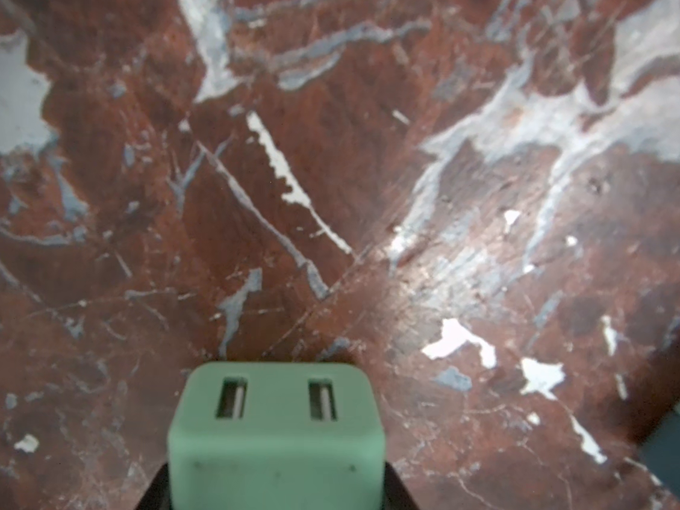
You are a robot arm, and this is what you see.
Question: Is the point at (x=121, y=497) further away from the camera than the point at (x=132, y=230)? Write 1 for yes and 0 for no.
Answer: 1

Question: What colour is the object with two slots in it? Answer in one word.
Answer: Green

Question: distance camera the mint-green plug at (x=276, y=459)
A rough figure will do.
Answer: 3 in

Question: Less than 5 in from the camera: is that where the red marble table at (x=19, y=271) is? Write 1 for yes and 0 for no.
Answer: 1

Question: The point at (x=672, y=195) — depth? A rough figure will do.
Answer: 4 in

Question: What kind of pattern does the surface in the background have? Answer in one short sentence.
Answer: It has a marbled pattern with irregular white and grey veins and patches.

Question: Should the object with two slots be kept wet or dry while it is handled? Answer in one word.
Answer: Dry

